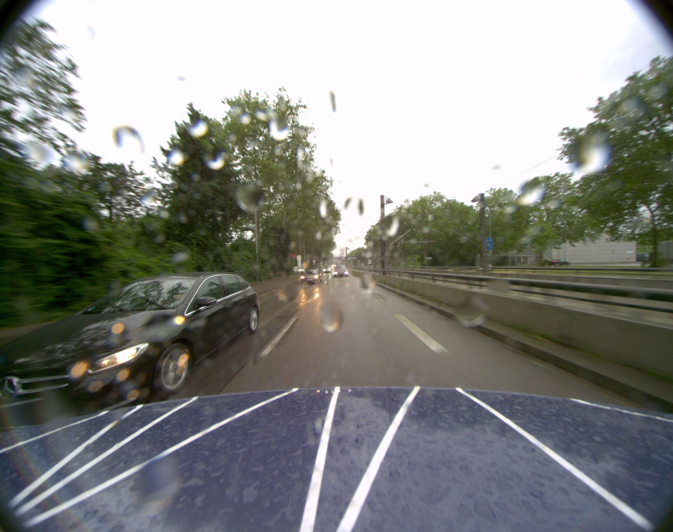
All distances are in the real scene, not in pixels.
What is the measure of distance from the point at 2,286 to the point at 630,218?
4987 cm

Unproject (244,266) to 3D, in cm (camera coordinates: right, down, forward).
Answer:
(-792, -14, 2000)

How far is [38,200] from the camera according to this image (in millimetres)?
6932

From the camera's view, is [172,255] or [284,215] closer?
[172,255]

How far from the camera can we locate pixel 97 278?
8.39 meters

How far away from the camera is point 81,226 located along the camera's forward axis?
25.1 feet

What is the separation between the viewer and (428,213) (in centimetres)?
5778

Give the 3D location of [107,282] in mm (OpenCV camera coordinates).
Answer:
(-8483, 494, 8692)

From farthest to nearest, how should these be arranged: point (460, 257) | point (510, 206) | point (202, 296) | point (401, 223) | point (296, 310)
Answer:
point (460, 257) > point (401, 223) > point (510, 206) > point (296, 310) > point (202, 296)

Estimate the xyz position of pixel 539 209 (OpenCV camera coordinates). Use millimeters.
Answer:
(36186, -10534, 42446)

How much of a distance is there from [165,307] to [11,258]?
5512 millimetres

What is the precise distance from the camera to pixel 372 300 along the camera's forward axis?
1068 cm

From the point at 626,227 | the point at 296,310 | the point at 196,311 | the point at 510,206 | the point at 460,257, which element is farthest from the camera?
the point at 460,257

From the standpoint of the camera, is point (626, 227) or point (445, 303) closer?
point (445, 303)

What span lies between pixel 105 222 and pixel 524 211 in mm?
53826

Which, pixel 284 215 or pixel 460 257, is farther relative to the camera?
pixel 460 257

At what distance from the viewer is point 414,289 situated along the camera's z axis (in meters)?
10.8

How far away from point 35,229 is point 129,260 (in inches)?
158

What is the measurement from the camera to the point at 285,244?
3477 centimetres

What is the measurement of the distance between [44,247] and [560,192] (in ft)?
211

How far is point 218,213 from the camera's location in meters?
14.8

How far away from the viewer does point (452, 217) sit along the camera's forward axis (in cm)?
5950

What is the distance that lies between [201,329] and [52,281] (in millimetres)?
8297
